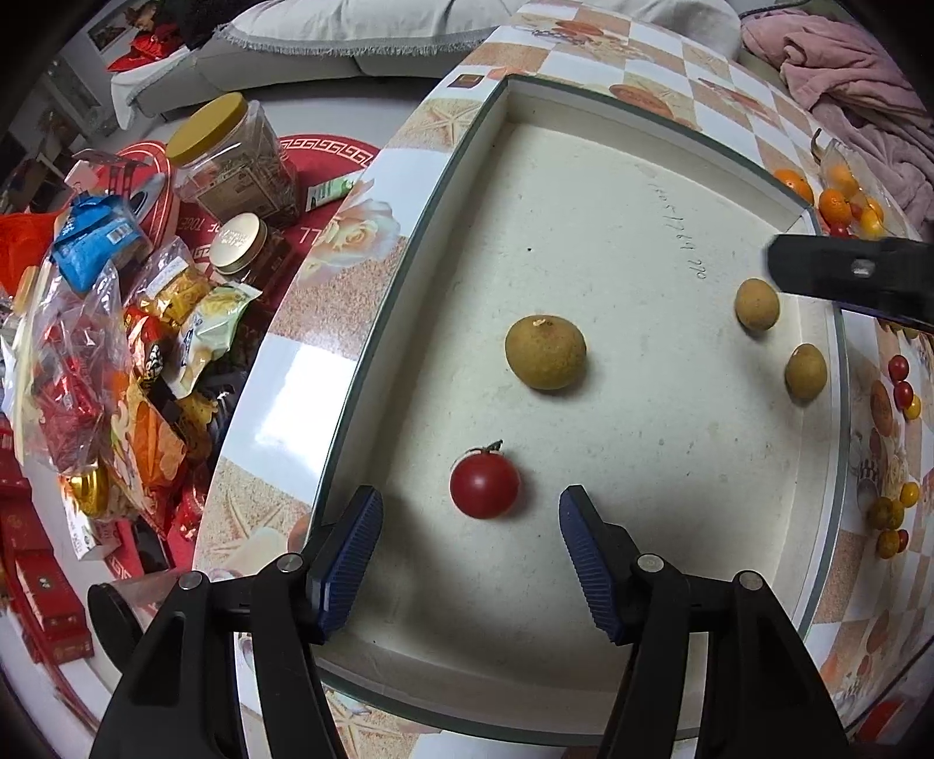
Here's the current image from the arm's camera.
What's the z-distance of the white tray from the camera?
approximately 163 millimetres
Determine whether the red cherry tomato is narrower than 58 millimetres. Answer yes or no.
yes
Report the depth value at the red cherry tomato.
approximately 113 millimetres
